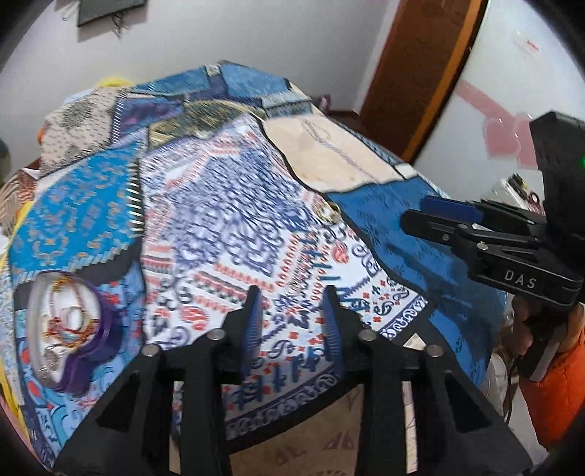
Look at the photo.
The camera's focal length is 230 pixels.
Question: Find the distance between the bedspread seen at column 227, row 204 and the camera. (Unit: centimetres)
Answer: 16.0 centimetres

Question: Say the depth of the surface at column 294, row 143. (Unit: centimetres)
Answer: 27.5 centimetres

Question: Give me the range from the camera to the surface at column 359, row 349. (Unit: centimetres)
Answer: 7.4 centimetres

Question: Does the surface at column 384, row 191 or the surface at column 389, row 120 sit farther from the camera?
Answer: The surface at column 389, row 120

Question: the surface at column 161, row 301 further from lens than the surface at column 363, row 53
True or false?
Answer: False

